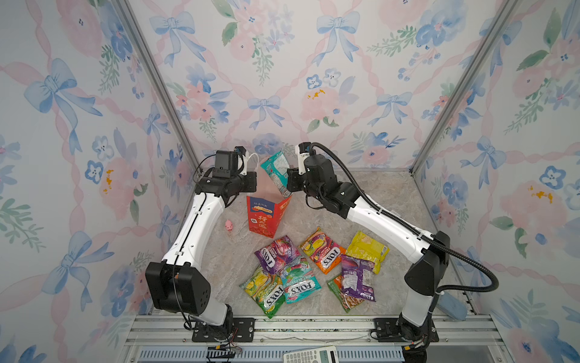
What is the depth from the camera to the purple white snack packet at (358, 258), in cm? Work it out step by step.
Physical size ≈ 13.0 cm
Opposite edges: (341, 254), (375, 262)
Size in the image = √((375 - 341)² + (262 - 254)²) = 35 px
Focal length ≈ 230 px
Depth = focal length · physical size / size in the image = 230 · 13.0 / 35 = 85.4 cm
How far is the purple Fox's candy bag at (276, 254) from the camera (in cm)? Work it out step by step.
Physical size ≈ 10.4 cm
Opposite edges: (270, 243), (283, 266)
Size in the image = √((283 - 270)² + (266 - 243)²) = 26 px
Depth = focal length · physical size / size in the image = 230 · 10.4 / 26 = 92.0 cm
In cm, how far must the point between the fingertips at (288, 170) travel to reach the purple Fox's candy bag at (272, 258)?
34.7
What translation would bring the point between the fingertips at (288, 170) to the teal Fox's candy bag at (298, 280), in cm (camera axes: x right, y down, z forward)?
3.8, 39.5, 6.2
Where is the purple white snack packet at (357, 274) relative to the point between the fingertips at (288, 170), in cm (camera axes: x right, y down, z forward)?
25.6, 37.6, 7.3
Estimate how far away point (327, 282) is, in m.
0.85
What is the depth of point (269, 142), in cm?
114.2
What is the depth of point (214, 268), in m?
0.89
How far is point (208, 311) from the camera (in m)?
0.55
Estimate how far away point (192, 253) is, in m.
0.44
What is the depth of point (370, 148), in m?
1.17
